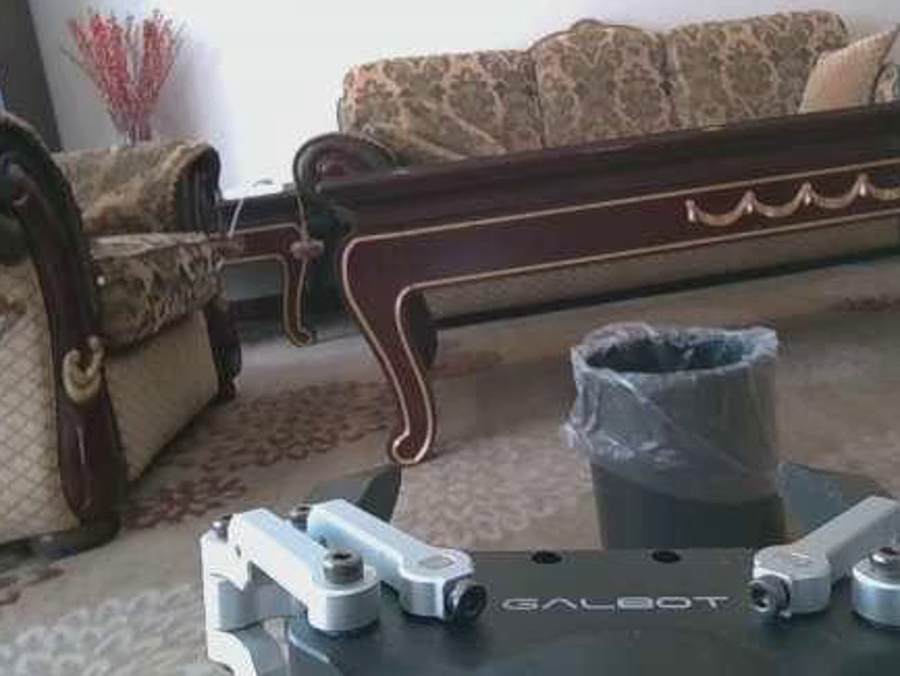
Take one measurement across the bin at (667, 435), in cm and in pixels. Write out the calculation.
Physical size ≈ 22.8 cm
Edge pixels: (566, 435), (778, 435)
Size in the image = 778 − 566 = 212 px
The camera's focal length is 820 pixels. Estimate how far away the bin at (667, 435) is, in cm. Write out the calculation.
Distance from the camera = focal length × physical size / size in the image = 820 × 22.8 / 212 = 88.2 cm
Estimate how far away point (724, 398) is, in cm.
83.0
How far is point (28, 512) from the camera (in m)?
1.185
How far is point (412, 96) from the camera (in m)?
3.108
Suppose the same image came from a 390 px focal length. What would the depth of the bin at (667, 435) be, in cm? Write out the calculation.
Distance from the camera = focal length × physical size / size in the image = 390 × 22.8 / 212 = 41.9 cm
